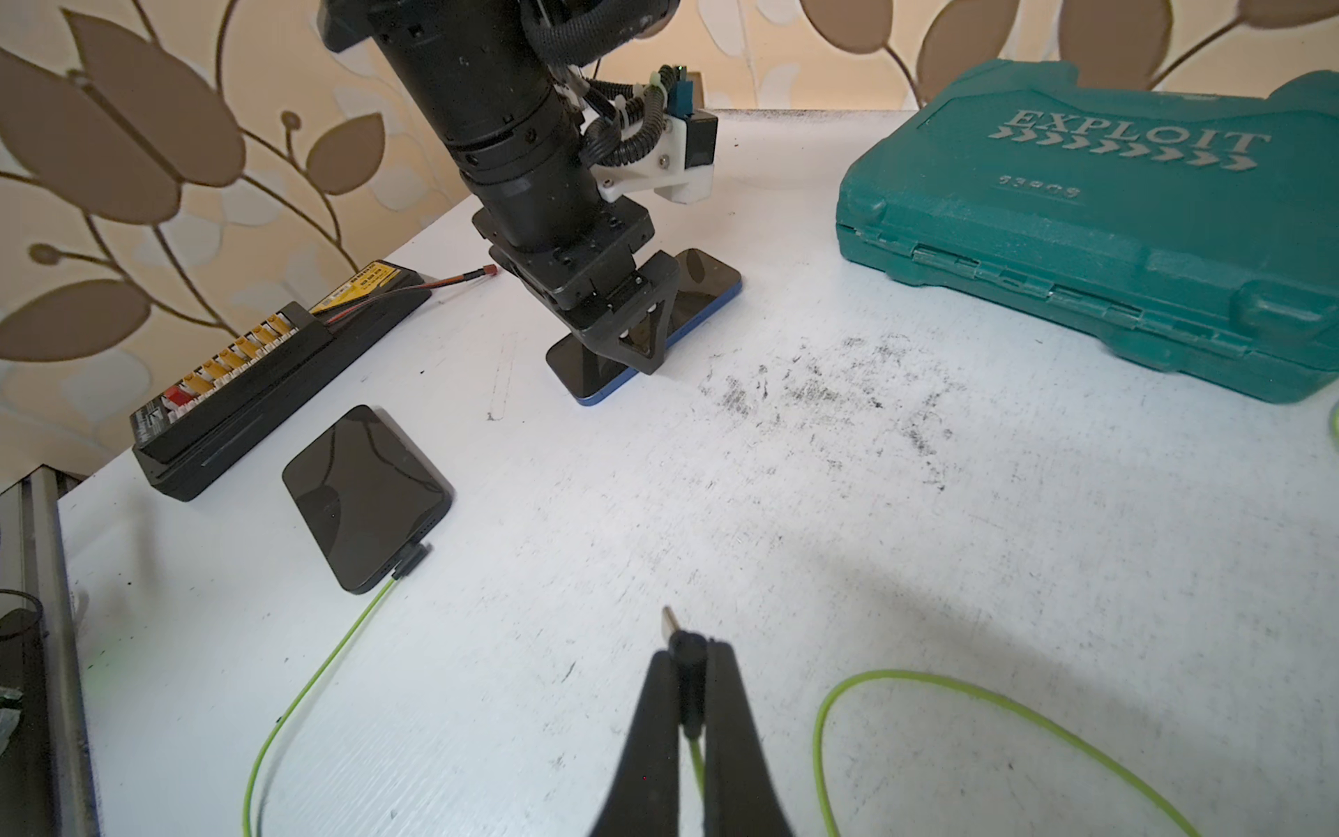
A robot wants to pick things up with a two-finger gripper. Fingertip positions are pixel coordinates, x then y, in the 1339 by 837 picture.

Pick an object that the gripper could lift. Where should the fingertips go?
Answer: [[305, 549], [423, 443]]

